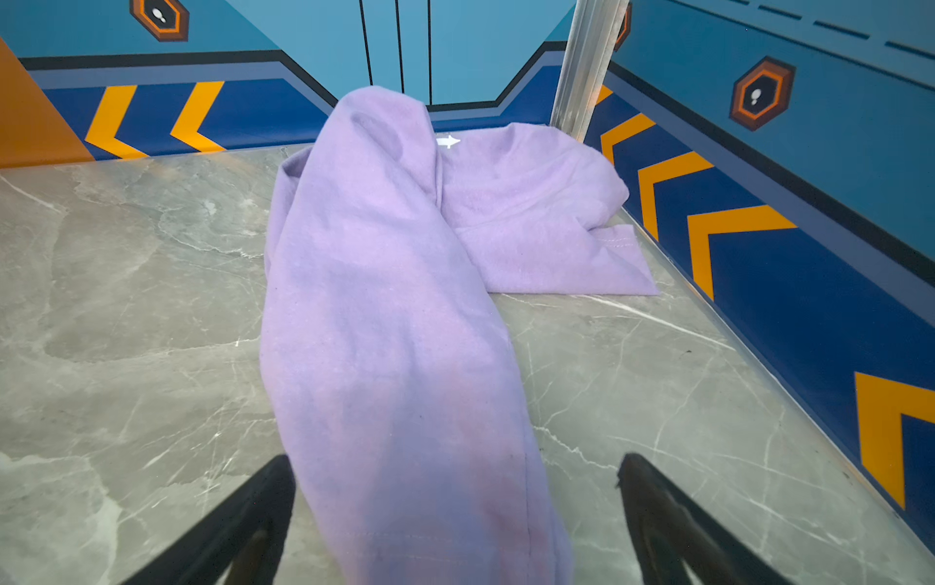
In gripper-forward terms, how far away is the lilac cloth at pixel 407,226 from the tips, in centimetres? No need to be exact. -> Still 16 cm.
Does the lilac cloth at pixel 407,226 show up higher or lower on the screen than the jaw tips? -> The lilac cloth at pixel 407,226 is higher in the photo.
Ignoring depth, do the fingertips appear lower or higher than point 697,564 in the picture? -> The fingertips are higher in the picture.
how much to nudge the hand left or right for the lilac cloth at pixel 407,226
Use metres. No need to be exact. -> It's 0.03 m to the left.
